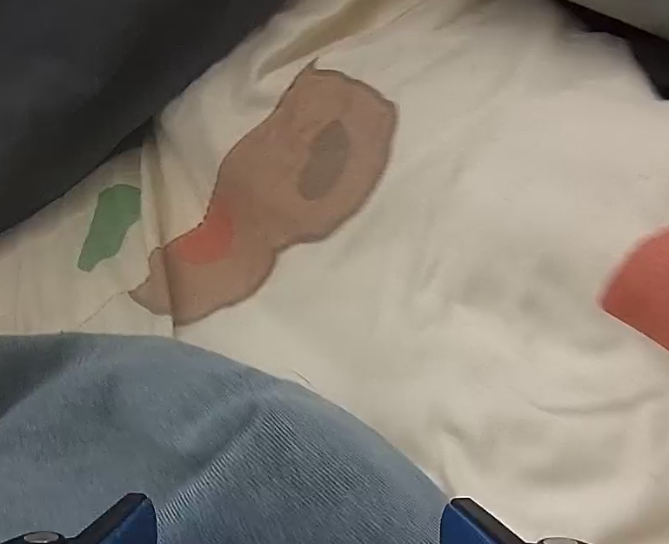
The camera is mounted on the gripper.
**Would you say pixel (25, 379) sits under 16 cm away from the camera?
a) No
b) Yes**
a)

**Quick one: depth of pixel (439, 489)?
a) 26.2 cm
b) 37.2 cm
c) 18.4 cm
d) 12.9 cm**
c)

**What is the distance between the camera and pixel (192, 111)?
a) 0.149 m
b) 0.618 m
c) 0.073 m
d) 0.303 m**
d)

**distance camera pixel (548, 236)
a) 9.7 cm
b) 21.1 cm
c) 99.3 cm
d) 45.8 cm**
b)

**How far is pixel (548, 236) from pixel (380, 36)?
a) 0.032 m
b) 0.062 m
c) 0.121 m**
c)

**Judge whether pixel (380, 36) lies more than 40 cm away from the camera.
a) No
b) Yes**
a)

